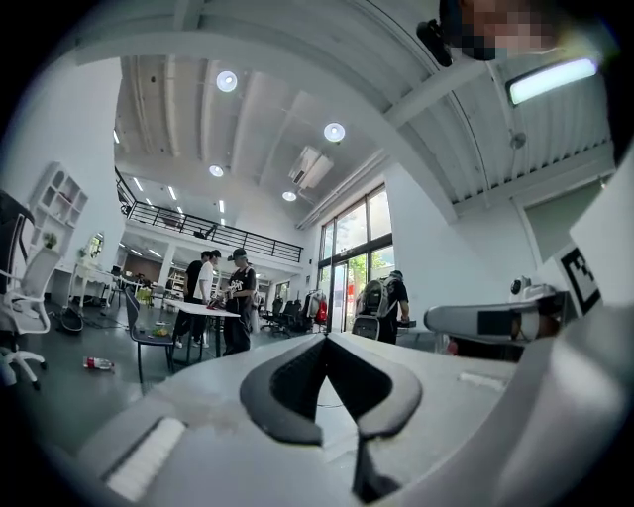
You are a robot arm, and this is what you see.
### Which of the surface at (308, 234) and the surface at (378, 248) is at the greater distance from the camera?
the surface at (308, 234)

### How far away from the viewer does the surface at (299, 237) sit?
22.2 ft

### Which has the lower depth value, the surface at (395, 251) or the surface at (332, 275)?
the surface at (395, 251)

### Tell me the distance from the camera to the surface at (331, 298).
15.1 ft

### How far off is the surface at (435, 284) from whoever took this picture?
6.6 ft

